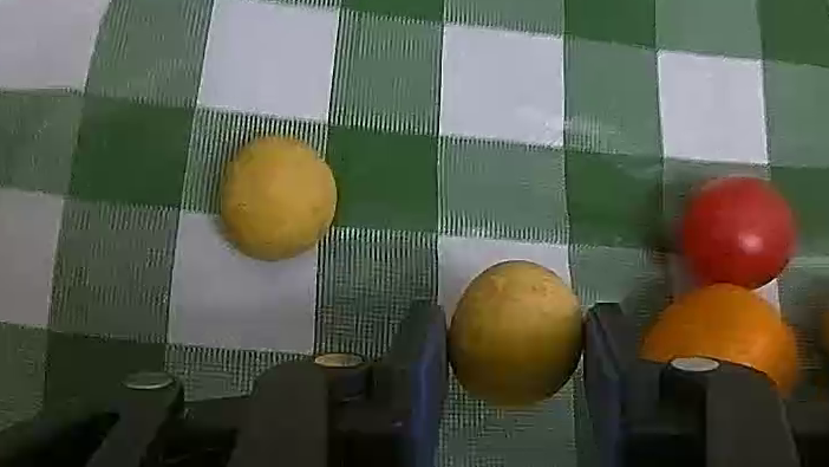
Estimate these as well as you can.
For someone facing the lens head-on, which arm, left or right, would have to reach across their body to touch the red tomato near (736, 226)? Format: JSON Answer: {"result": "right"}
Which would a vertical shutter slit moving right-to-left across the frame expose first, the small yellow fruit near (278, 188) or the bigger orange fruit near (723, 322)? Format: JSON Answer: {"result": "the bigger orange fruit"}
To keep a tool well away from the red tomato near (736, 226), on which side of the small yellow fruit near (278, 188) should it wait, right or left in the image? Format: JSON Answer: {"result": "left"}
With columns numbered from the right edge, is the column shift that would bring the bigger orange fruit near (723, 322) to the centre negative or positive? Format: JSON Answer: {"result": "positive"}
